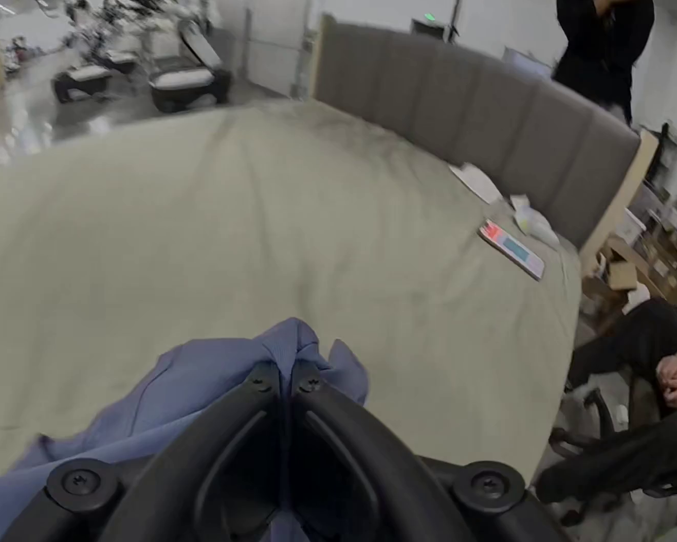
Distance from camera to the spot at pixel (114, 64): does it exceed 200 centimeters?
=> Yes
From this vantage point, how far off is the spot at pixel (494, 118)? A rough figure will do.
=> Roughly 67 centimeters
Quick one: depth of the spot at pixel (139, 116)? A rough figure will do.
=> Roughly 181 centimeters
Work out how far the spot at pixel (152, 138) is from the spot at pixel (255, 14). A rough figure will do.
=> Roughly 287 centimeters
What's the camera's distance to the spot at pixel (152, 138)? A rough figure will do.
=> Roughly 59 centimeters
